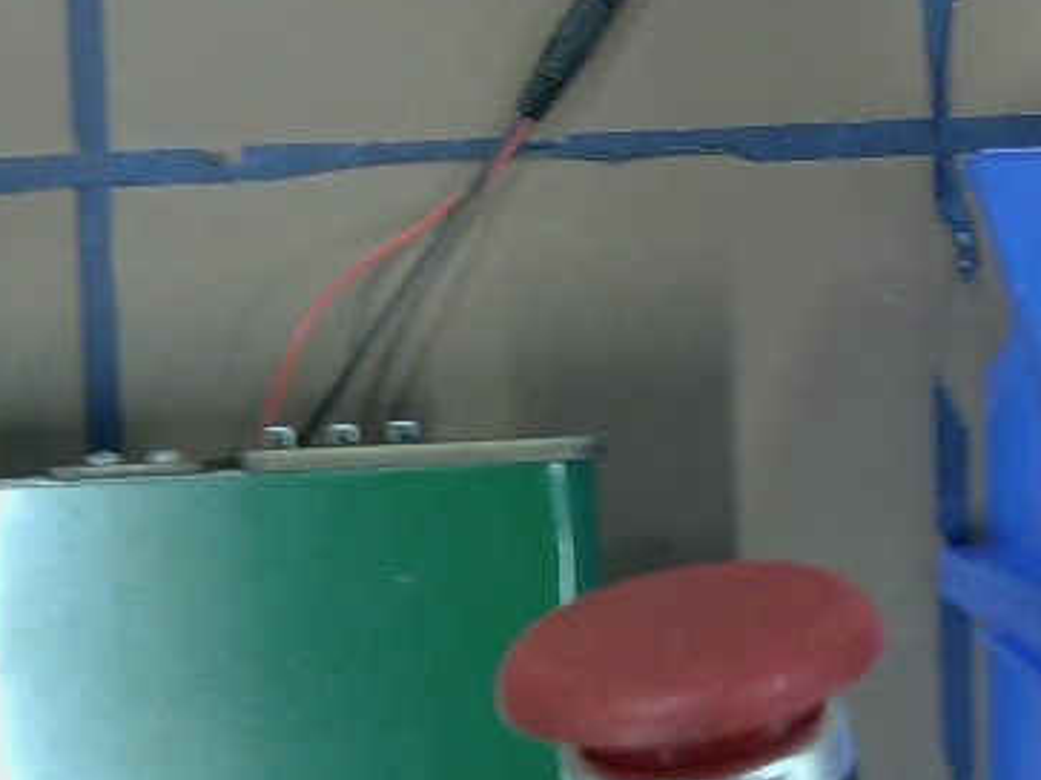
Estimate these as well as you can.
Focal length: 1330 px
longest side of the red button at x=683, y=669	4.2 cm
depth of the red button at x=683, y=669	13.7 cm
